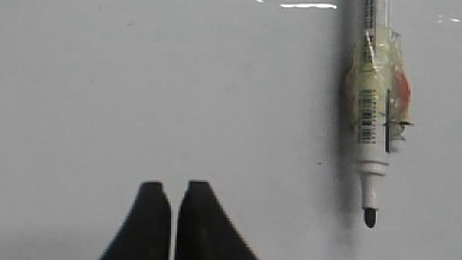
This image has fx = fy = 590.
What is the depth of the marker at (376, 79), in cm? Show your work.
Actual size ≈ 1.5 cm
Edges: (358, 79), (391, 79)
Size in pixels = 391 - 358 = 33 px
Distance = focal length × actual size / size in pixels = 590 × 1.5 / 33 = 26.8 cm
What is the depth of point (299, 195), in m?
0.27
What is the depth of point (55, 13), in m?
0.29
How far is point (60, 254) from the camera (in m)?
0.26
